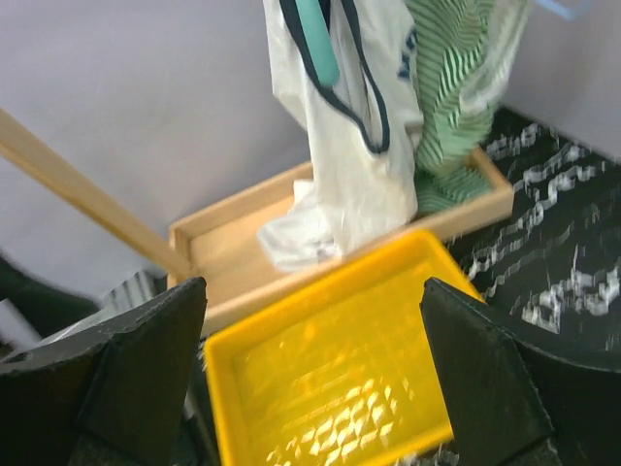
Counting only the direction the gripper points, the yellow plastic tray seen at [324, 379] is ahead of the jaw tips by 11.1 centimetres.
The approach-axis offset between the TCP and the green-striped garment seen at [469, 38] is 30.8 centimetres.
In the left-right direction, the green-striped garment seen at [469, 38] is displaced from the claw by 15.6 centimetres to the right.
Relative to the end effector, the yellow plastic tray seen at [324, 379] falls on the right.
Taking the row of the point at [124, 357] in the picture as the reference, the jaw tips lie above it.
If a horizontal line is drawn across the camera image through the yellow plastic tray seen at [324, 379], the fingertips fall above it.
